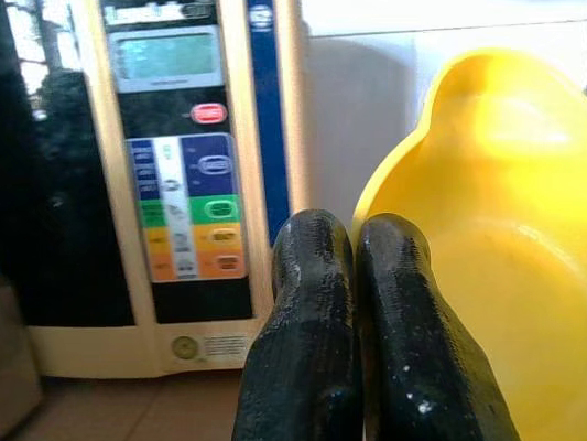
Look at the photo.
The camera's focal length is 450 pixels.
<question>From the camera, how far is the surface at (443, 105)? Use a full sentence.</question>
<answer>In camera coordinates, the surface at (443, 105) has a depth of 147 mm.</answer>
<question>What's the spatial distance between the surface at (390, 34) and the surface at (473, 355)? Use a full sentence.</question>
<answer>The surface at (390, 34) and the surface at (473, 355) sit about 425 mm from each other.</answer>
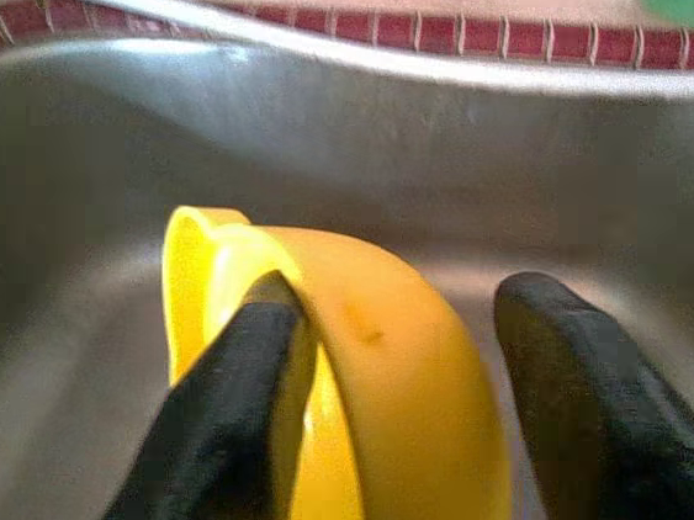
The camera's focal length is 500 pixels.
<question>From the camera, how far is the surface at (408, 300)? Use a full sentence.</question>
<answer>In camera coordinates, the surface at (408, 300) has a depth of 100 mm.</answer>
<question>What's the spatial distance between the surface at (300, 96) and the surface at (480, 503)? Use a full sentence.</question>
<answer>The surface at (300, 96) and the surface at (480, 503) sit about 187 mm from each other.</answer>
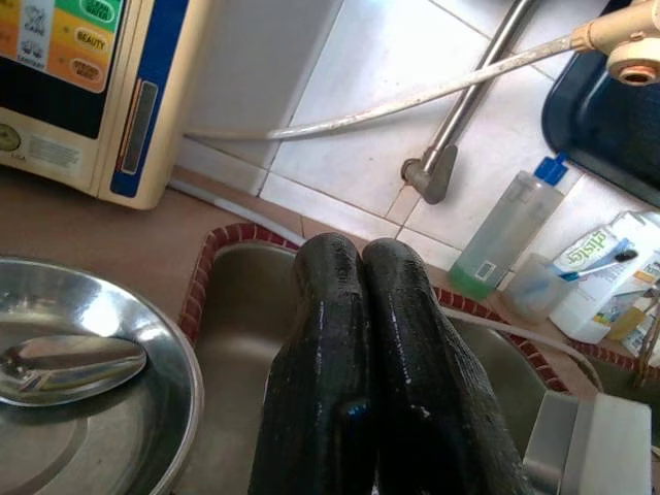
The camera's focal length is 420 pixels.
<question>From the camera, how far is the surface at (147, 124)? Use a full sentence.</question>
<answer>In camera coordinates, the surface at (147, 124) has a depth of 291 mm.</answer>
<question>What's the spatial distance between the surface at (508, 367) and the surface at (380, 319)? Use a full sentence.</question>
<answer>The surface at (508, 367) and the surface at (380, 319) sit about 524 mm from each other.</answer>
